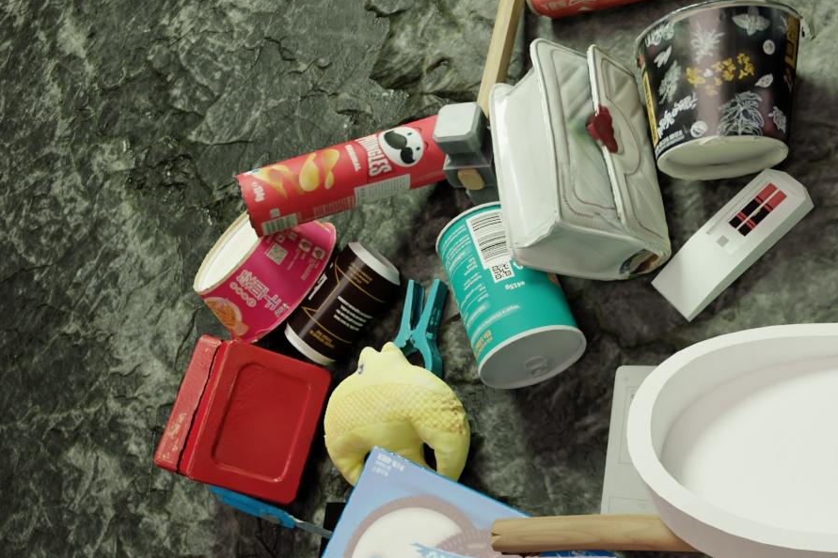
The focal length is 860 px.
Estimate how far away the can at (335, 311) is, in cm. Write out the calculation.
Opposite edges: (383, 256), (299, 352)
True size across the view ≈ 13.9 cm
Size in pixels = √((383 - 299)² + (352 - 256)²) = 128 px
Depth = focal length · true size / size in pixels = 860 · 13.9 / 128 = 93.4 cm
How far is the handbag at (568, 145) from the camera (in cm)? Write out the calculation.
Opposite edges: (549, 40), (591, 279)
True size across the view ≈ 21.9 cm
Size in pixels = √((591 - 549)² + (279 - 40)²) = 243 px
Depth = focal length · true size / size in pixels = 860 · 21.9 / 243 = 77.5 cm
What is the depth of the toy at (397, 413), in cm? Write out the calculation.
Opposite edges: (323, 420), (469, 421)
True size across the view ≈ 14.4 cm
Size in pixels = √((469 - 323)² + (421 - 420)²) = 146 px
Depth = focal length · true size / size in pixels = 860 · 14.4 / 146 = 84.8 cm
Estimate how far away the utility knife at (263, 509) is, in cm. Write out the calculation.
Opposite edges: (210, 490), (331, 535)
True size across the view ≈ 14.1 cm
Size in pixels = √((331 - 210)² + (535 - 490)²) = 129 px
Depth = focal length · true size / size in pixels = 860 · 14.1 / 129 = 94.0 cm
